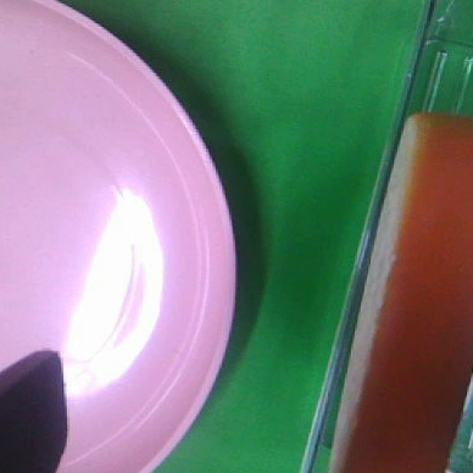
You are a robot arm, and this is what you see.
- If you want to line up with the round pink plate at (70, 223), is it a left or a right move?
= left
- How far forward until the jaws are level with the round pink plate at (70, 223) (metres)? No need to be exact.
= 0.13
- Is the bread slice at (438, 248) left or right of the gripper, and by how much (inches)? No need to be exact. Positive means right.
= 1
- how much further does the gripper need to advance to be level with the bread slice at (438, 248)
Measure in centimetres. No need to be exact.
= 1
